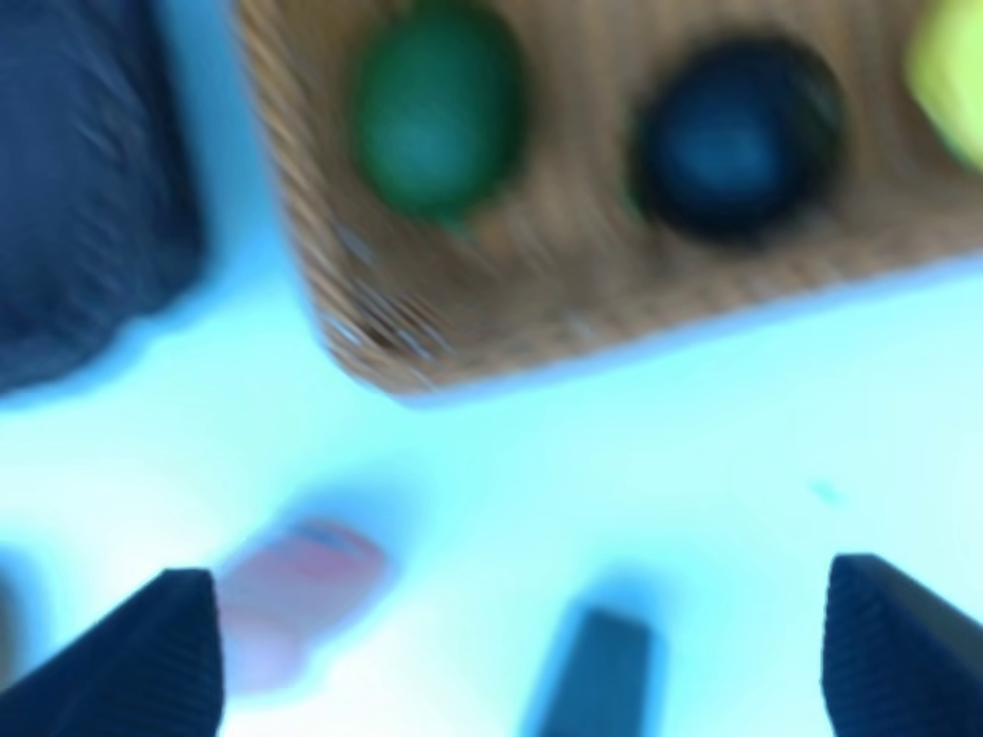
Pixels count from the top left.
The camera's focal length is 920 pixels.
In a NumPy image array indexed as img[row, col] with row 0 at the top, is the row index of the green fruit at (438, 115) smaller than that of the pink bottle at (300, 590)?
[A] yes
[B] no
[A]
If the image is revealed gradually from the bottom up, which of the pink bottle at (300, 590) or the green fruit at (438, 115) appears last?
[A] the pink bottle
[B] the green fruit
[B]
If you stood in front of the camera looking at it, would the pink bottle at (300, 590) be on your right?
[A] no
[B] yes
[B]
